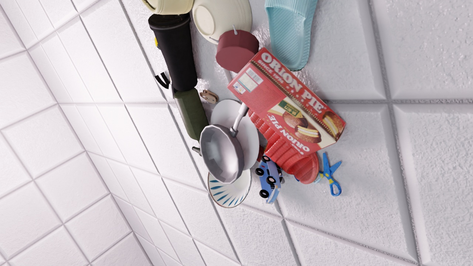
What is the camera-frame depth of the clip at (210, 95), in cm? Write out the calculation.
Opposite edges: (200, 92), (216, 102)
True size across the view ≈ 5.6 cm
Apparent size = √((216 − 200)² + (102 − 92)²) = 19 px
Focal length ≈ 340 px
Distance from the camera = focal length × true size ÷ apparent size = 340 × 5.6 ÷ 19 = 100.2 cm
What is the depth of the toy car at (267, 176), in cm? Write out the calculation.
Opposite edges: (263, 155), (272, 202)
True size across the view ≈ 12.0 cm
Apparent size = √((272 − 263)² + (202 − 155)²) = 48 px
Distance from the camera = focal length × true size ÷ apparent size = 340 × 12.0 ÷ 48 = 85.0 cm
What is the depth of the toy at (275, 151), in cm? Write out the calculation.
Opposite edges: (267, 143), (285, 181)
True size across the view ≈ 11.3 cm
Apparent size = √((285 − 267)² + (181 − 143)²) = 42 px
Distance from the camera = focal length × true size ÷ apparent size = 340 × 11.3 ÷ 42 = 91.5 cm
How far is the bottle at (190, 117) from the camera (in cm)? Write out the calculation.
Opposite edges: (179, 91), (198, 141)
True size across the view ≈ 16.5 cm
Apparent size = √((198 − 179)² + (141 − 91)²) = 53 px
Distance from the camera = focal length × true size ÷ apparent size = 340 × 16.5 ÷ 53 = 105.8 cm
